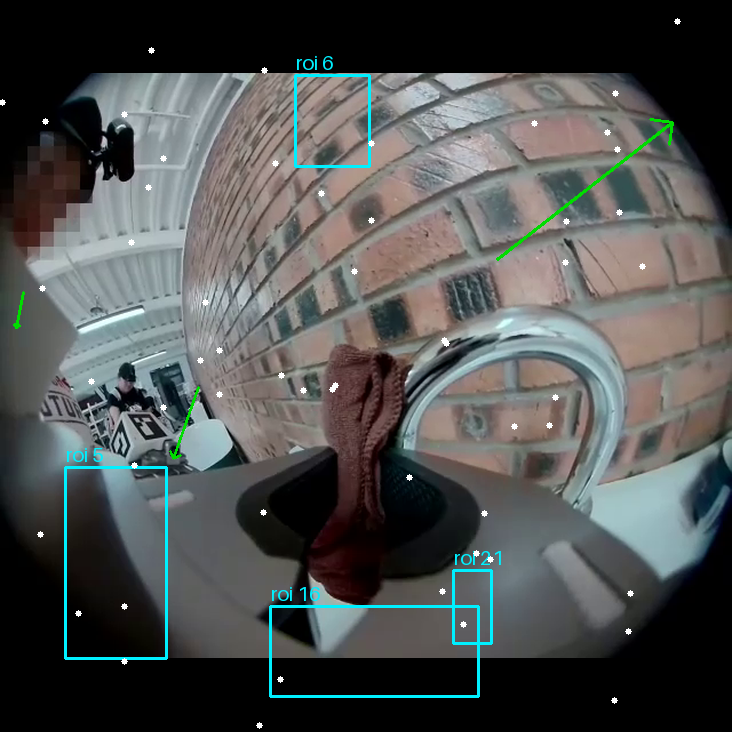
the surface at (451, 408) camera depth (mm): 168
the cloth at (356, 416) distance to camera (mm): 93
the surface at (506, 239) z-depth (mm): 96
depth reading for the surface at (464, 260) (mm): 121
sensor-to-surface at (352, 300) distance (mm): 195
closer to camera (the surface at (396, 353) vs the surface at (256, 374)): surface at (396, 353)
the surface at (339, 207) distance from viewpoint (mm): 163
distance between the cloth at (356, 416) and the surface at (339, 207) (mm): 227
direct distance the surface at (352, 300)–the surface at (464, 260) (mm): 123
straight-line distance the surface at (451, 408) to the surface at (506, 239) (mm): 164
